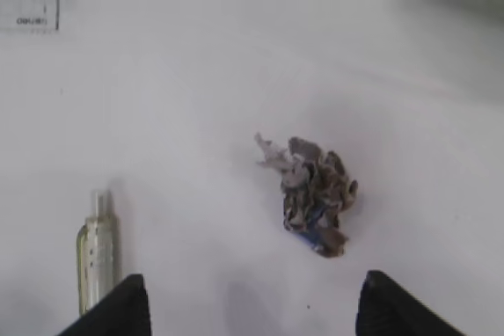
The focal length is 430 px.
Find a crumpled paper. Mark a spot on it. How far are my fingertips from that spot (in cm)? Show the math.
Where the fingertips would meet: at (251, 285), depth ≈ 12.1 cm
Crumpled paper: at (314, 193), depth ≈ 15.8 cm
Ahead = object depth − fingertip depth = 15.8 − 12.1 = 3.7 cm
Right of the fingertips ≈ 2.3 cm
Down from the fingertips ≈ -2.6 cm
Distance = √(ahead² + right² + down²) = √(3.7² + 2.3² + (-2.6)²) = 5.1 cm
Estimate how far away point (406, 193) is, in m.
0.173
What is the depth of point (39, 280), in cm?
18.9
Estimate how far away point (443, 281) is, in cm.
17.3
